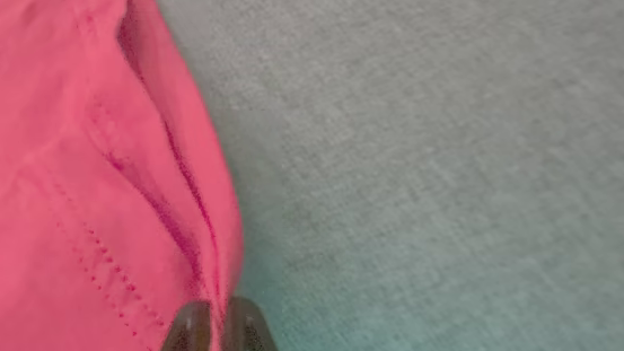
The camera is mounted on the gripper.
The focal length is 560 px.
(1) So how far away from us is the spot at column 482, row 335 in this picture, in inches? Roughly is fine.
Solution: Approx. 5 in
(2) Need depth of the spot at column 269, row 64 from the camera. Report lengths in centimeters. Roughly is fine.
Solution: Approx. 16 cm
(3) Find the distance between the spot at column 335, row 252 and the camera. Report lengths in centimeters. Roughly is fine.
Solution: Approx. 13 cm
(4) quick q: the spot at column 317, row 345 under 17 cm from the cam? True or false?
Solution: True
